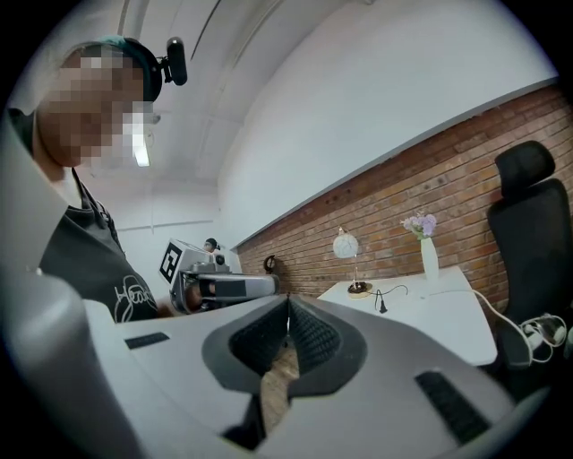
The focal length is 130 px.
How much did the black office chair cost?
I can't tell the chair's price from the photo.
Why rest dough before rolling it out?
Resting relaxes the gluten, so the dough rolls out more easily without springing back.
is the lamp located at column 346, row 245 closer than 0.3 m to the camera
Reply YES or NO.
NO
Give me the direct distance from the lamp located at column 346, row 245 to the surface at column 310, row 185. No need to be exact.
~0.52 m
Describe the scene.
A wide-angle view shows a room with a brick lower wall and a white upper wall. On the right, a white table holds a lamp and a vase of flowers, with a black office chair beside it. On the left, a person in a dark apron wears a device strapped to their head.
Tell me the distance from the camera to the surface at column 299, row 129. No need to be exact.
~0.95 m
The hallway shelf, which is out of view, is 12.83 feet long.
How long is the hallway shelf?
The hallway shelf is 12.83 feet long.
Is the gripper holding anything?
There seems to be something brownish between the gripper's dark jaws, but I can't tell what it is or whether it's being held.
